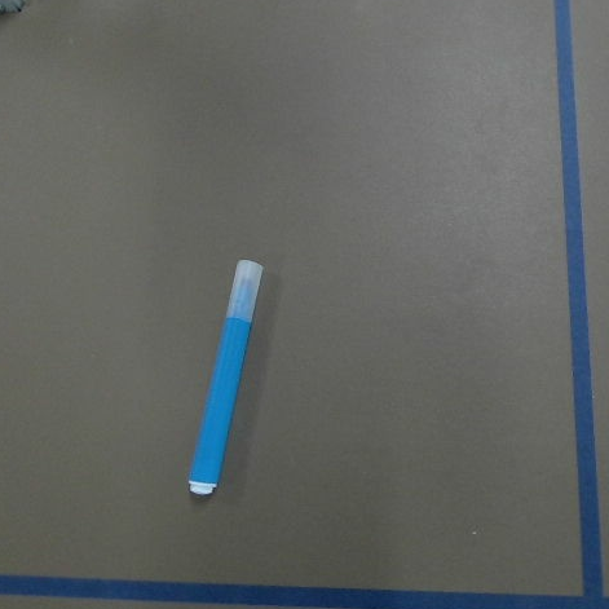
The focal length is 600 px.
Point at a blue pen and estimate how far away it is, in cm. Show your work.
Location: (210, 454)
Edge pixels: (200, 495), (252, 261)
Size in the image = √((252 − 200)² + (495 − 261)²) = 240 px
Real size ≈ 13.4 cm
Distance = focal length × real size ÷ size in the image = 600 × 13.4 ÷ 240 = 33.5 cm
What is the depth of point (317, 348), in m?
0.35
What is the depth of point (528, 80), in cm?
38.8
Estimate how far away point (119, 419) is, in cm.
34.4
